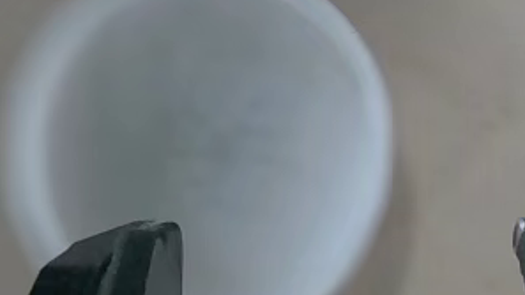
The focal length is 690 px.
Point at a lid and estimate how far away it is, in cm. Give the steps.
Location: (200, 142)
Edges: (36, 37), (366, 246)
Apparent size = sqrt((366 - 36)**2 + (246 - 37)**2) = 391 px
Actual size ~ 6.8 cm
Depth = focal length * actual size / apparent size = 690 * 6.8 / 391 = 12.0 cm
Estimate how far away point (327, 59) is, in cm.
11.6
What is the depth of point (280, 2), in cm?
11.7
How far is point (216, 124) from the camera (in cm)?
11.7
